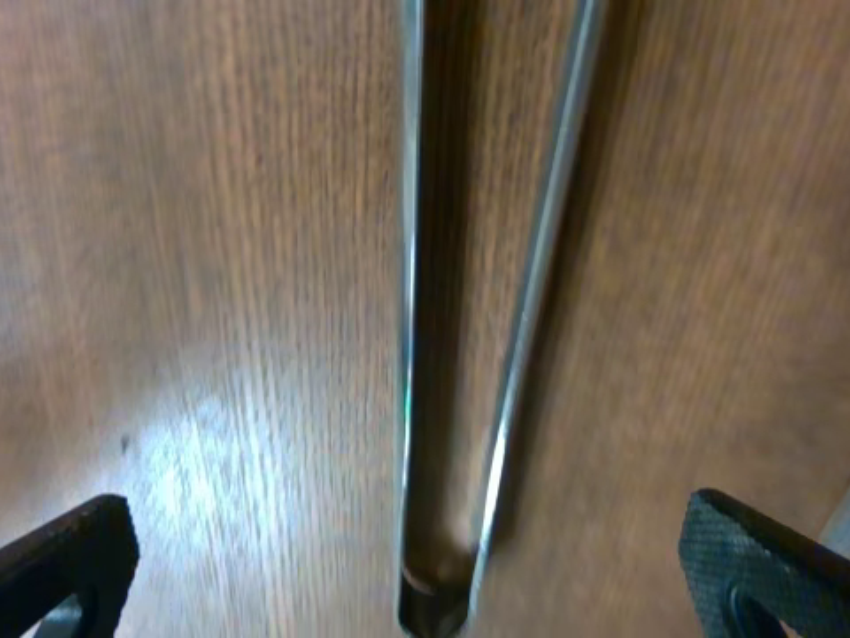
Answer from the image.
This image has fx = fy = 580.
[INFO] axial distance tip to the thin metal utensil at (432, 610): 4.7 centimetres
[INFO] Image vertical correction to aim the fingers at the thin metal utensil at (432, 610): down
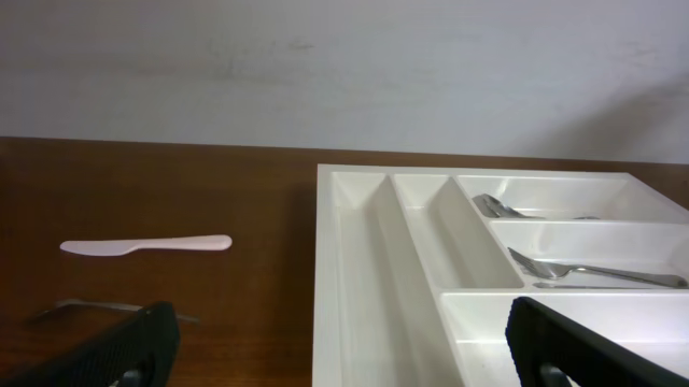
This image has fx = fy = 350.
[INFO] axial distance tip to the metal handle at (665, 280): 22.2 centimetres
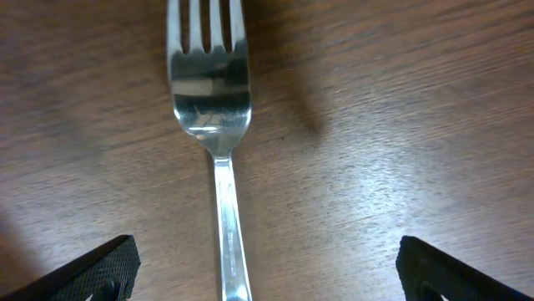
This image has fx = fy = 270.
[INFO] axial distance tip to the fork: 2.1 centimetres
